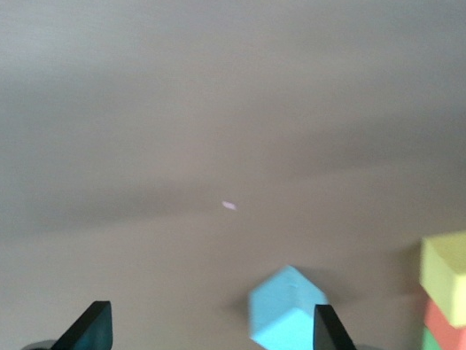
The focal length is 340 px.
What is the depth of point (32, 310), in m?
0.397
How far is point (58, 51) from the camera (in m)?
0.269
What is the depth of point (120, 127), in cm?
29.7
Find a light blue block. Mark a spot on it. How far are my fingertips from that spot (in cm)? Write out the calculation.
Where the fingertips would meet: pixel (213, 321), depth ≈ 16.4 cm
Light blue block: pixel (285, 315), depth ≈ 31.2 cm
Ahead = object depth - fingertip depth = 31.2 - 16.4 = 14.8 cm
Right of the fingertips ≈ 5.7 cm
Down from the fingertips ≈ 5.0 cm
Total distance = √(ahead² + right² + down²) = √(14.8² + 5.7² + 5.0²) = 16.6 cm
